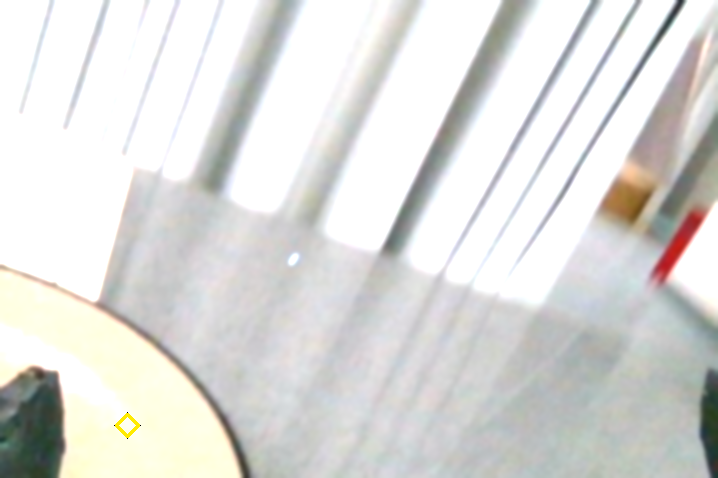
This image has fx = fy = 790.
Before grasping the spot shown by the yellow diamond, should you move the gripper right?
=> Nope.
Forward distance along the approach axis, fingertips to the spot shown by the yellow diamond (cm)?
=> 14.4
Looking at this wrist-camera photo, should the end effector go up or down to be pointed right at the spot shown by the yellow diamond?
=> down
